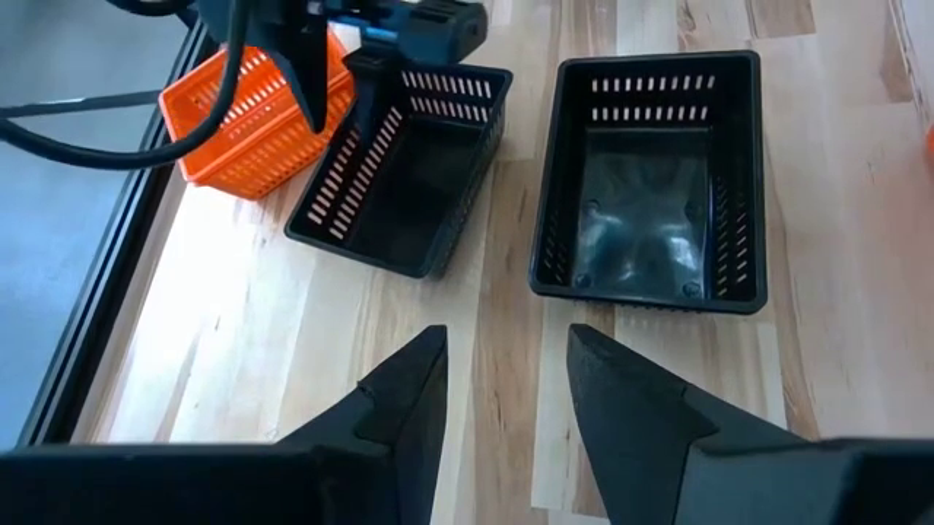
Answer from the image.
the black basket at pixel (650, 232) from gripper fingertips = 0.224 metres.
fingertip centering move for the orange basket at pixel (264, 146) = 0.172 metres left / 0.018 metres up.
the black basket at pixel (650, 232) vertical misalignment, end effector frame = 0.027 metres down.
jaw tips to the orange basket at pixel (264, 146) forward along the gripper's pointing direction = 0.281 metres.
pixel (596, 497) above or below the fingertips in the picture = Below.
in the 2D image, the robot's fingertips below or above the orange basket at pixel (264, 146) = Below.
